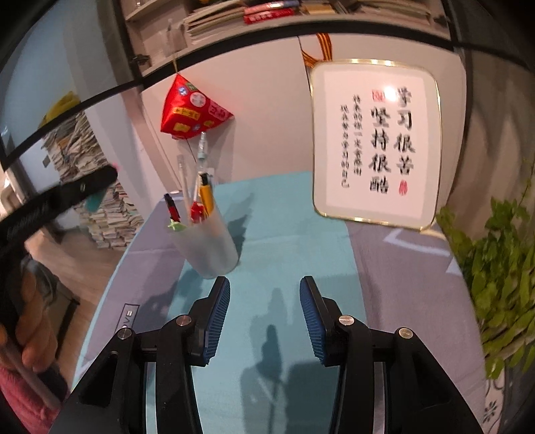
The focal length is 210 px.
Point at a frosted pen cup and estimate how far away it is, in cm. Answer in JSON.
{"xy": [207, 244], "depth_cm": 23.3}
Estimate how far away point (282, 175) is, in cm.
43.0
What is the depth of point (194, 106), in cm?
42.7
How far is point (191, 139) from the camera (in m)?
0.60
